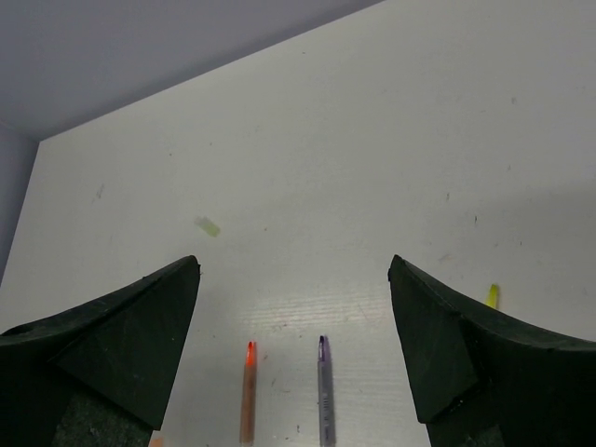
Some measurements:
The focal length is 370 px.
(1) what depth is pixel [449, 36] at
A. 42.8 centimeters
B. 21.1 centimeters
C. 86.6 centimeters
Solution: A
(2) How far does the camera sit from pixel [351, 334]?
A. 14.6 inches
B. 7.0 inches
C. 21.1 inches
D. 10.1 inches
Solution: A
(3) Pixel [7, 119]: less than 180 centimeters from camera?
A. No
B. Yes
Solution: B
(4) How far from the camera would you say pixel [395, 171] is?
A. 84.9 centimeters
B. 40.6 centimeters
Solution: B
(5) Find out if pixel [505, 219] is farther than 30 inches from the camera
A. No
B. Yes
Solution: A
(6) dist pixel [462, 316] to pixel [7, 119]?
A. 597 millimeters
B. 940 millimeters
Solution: B
